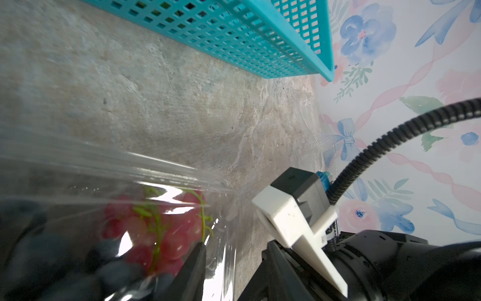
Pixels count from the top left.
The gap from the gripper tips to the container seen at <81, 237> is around 4.0 in.
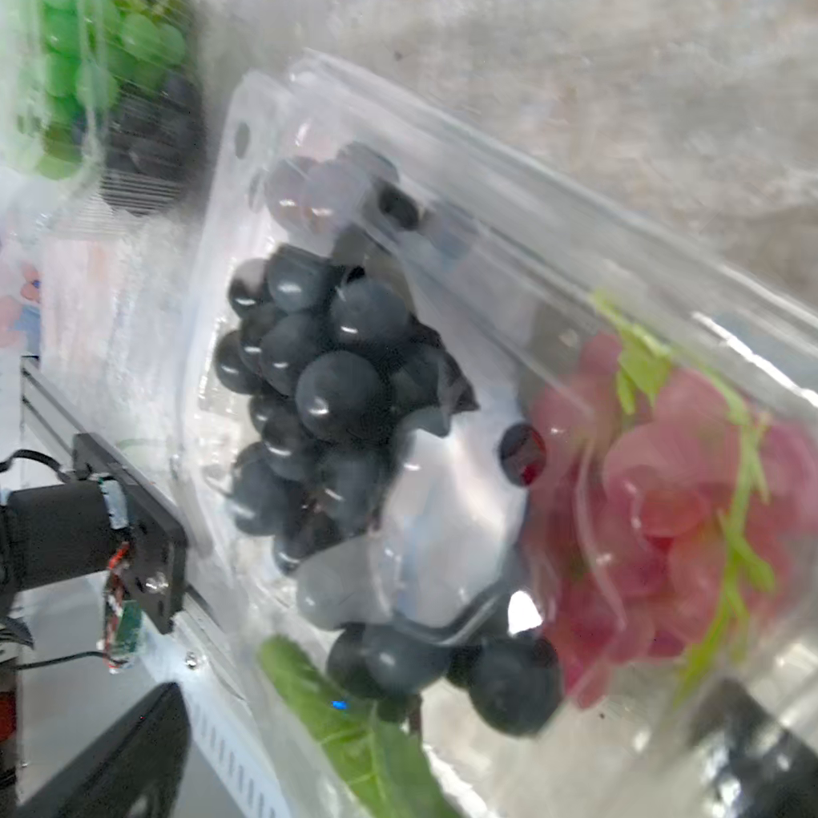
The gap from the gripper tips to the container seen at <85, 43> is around 14.6 in.
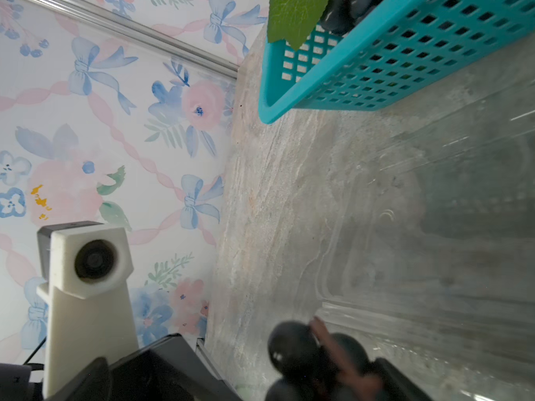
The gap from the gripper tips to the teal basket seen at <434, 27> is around 7.4 in.
